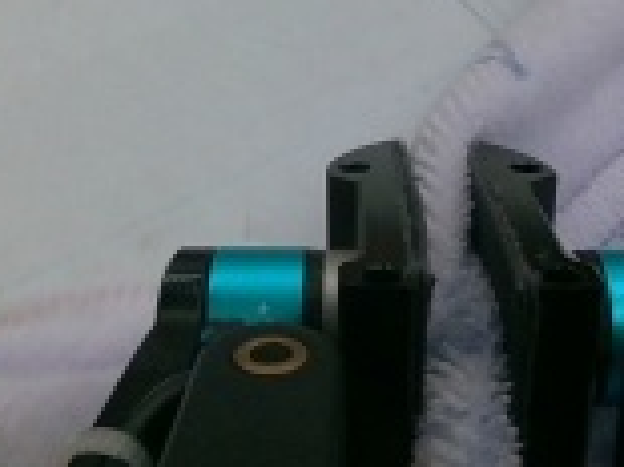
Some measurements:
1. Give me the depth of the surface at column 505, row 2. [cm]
21.0 centimeters
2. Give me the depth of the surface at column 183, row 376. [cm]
7.8 centimeters
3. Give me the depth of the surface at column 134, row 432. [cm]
7.1 centimeters
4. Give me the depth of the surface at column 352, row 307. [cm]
8.5 centimeters
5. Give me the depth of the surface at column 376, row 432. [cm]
8.8 centimeters
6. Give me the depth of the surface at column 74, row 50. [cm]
19.6 centimeters
